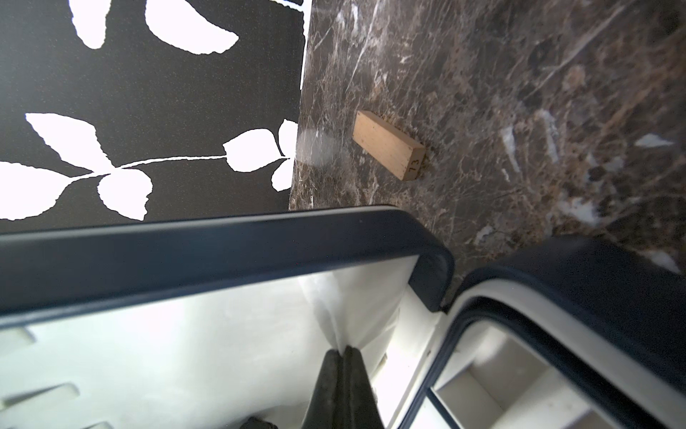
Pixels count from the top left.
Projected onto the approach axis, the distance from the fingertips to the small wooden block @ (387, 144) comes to 12.9 cm.
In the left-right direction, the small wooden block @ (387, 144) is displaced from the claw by 3.5 cm to the right.
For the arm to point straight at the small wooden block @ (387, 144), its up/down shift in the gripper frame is 5.4 cm up.
